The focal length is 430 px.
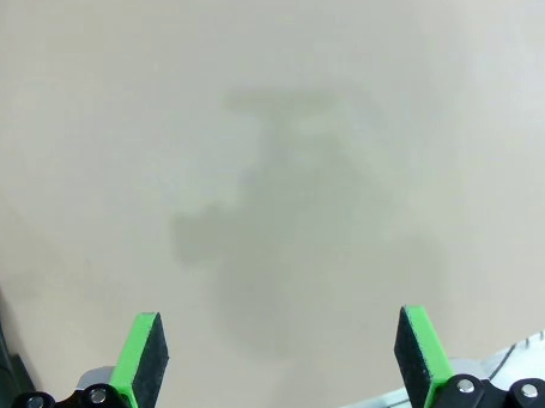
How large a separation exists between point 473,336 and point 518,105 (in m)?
0.227

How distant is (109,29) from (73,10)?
0.037m

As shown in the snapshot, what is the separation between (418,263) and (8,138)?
361 mm

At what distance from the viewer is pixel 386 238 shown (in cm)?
35.5

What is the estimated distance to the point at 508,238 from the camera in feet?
1.222

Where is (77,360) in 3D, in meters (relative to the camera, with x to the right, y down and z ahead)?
(-0.170, 0.138, 0.337)

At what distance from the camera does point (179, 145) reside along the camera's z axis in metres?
0.323

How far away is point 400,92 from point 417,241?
0.127 meters

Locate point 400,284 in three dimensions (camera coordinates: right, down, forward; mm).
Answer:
(111, 70, 363)

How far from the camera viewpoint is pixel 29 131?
1.004 feet

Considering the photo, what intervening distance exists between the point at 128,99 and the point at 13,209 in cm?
13.3

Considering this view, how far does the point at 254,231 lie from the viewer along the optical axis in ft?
1.116

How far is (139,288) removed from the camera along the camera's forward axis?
335 mm

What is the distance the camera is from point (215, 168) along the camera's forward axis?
329 millimetres

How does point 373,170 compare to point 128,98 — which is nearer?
point 128,98

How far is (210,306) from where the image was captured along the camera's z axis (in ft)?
1.130

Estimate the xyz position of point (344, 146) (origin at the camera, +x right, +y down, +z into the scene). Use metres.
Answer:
(0.057, -0.046, 0.340)

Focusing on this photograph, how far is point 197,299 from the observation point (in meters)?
0.342

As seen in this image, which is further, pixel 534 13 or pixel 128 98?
pixel 534 13

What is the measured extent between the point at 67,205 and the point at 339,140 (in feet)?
0.729
